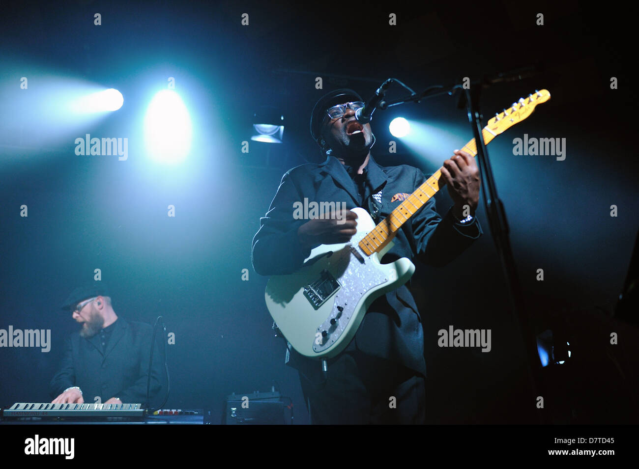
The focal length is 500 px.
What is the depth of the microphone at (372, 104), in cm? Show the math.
Opposite edges: (392, 81), (357, 120)
Actual size parallel to the image plane ≈ 24.4 cm
Size in the image = sqrt((392 - 357)^2 + (120 - 81)^2) = 52 px
Distance from the camera = focal length * actual size / size in the image = 500 * 24.4 / 52 = 234.6 cm
